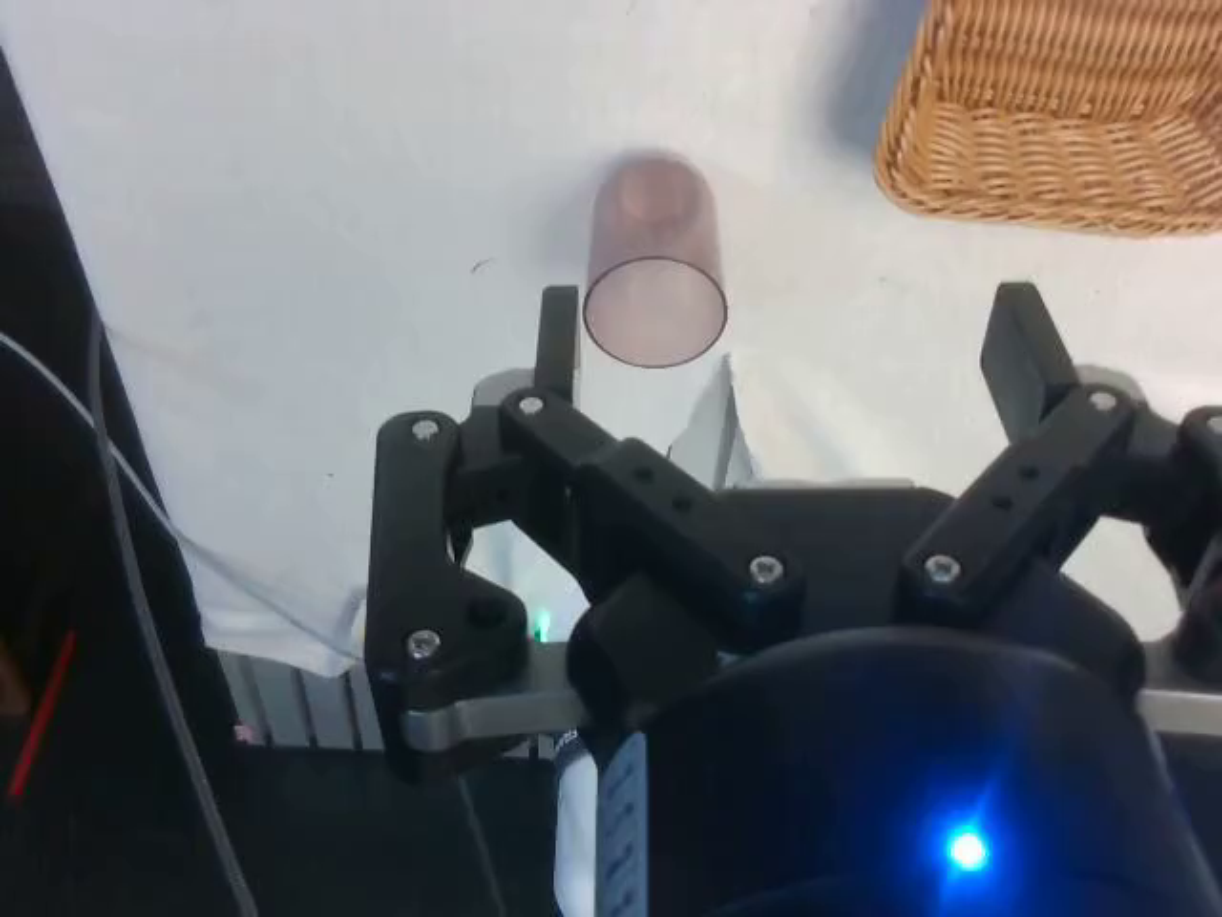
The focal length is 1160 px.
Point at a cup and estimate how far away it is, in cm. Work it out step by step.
Position in the image: (657, 285)
Endpoints: (589, 259), (720, 259)
Apparent span = 720 - 589 = 131 px
True span: about 6.2 cm
Distance = focal length * true span / apparent span = 1160 * 6.2 / 131 = 54.9 cm
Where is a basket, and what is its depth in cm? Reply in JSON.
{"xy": [1068, 134], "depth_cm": 56.0}
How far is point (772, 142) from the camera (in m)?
0.590
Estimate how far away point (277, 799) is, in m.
1.089
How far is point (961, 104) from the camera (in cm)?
55.6
